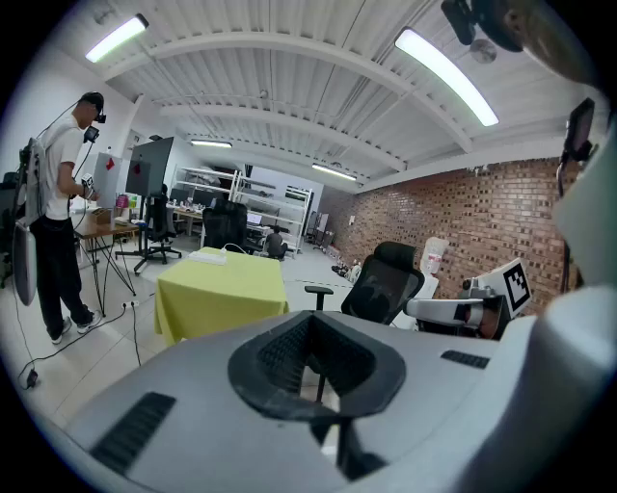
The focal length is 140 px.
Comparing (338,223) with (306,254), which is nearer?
(306,254)

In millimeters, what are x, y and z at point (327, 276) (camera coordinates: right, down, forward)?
(430, 806, 3250)

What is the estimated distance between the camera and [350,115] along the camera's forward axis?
5.866ft

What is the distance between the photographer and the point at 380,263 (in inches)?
40.90

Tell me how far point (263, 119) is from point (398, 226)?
125.66 inches

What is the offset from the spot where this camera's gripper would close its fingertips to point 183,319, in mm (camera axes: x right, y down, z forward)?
(-595, 313, 403)

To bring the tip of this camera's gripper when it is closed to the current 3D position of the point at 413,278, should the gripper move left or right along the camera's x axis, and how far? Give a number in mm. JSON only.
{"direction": "right", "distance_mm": 646}

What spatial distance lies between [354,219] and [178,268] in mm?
4445

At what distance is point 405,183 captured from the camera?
2.543 m

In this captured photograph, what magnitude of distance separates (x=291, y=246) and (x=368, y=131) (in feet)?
10.516

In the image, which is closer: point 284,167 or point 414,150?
point 414,150

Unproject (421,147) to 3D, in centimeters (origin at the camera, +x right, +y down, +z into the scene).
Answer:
(199.2, -165.5, 191.0)

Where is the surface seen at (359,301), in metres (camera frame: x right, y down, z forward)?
(0.385, 0.460, 1.028)

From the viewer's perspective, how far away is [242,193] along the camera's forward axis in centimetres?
356.2

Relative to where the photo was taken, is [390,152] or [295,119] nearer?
[295,119]

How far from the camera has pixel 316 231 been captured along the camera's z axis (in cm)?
667.9

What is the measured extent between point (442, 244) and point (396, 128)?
1862mm

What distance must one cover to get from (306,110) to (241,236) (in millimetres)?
2346

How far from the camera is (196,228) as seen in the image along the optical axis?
3.774 m

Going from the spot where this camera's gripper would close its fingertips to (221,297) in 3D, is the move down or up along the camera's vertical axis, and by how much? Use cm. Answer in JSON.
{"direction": "down", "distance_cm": 18.3}

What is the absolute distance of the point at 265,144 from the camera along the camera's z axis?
3480 millimetres

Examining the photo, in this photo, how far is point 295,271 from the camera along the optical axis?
3137mm

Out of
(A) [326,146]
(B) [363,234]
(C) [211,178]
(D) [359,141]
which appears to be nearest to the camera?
(D) [359,141]

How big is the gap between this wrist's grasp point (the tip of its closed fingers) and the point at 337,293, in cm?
263.2

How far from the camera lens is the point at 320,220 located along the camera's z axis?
6546mm

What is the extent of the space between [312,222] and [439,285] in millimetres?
5495

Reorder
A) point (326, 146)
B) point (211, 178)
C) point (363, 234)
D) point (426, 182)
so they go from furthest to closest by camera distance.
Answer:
1. point (211, 178)
2. point (363, 234)
3. point (326, 146)
4. point (426, 182)
